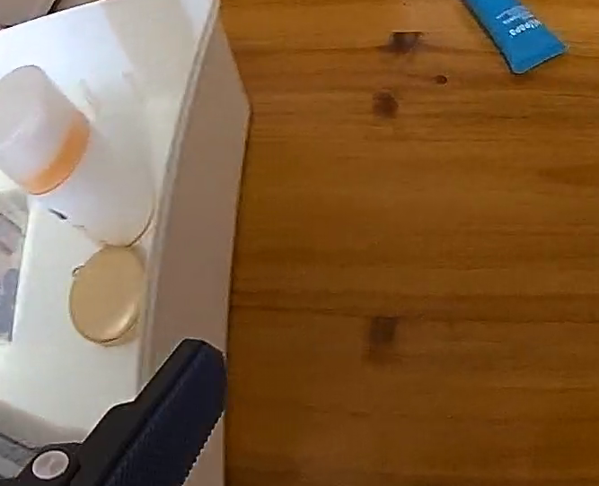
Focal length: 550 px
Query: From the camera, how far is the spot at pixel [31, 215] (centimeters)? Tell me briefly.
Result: The distance from the camera to the spot at pixel [31, 215] is 33.7 cm.
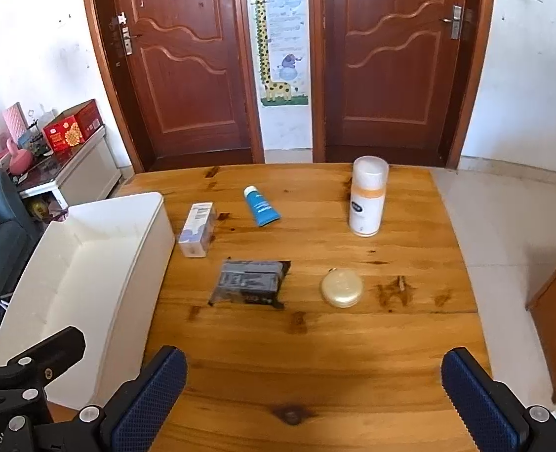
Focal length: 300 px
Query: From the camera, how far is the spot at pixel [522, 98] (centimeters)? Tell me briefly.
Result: The distance from the camera to the spot at pixel [522, 98] is 123.7 cm.
